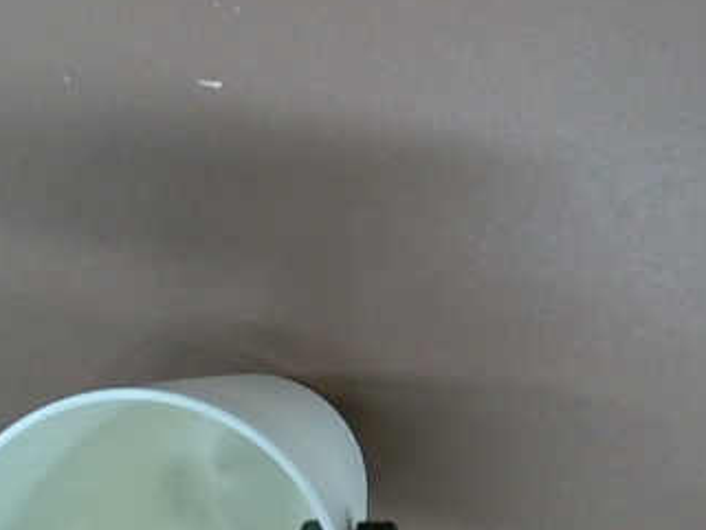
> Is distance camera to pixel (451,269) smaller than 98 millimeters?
no
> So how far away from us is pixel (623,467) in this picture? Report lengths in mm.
It's about 225 millimeters away.
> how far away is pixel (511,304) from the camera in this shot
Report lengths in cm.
Roughly 22.5 centimeters.
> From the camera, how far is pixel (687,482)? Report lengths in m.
Somewhere near 0.224 meters.
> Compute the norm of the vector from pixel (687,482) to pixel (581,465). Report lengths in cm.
The distance is about 2.9 centimeters.
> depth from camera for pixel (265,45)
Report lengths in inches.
Estimated at 8.9 inches.
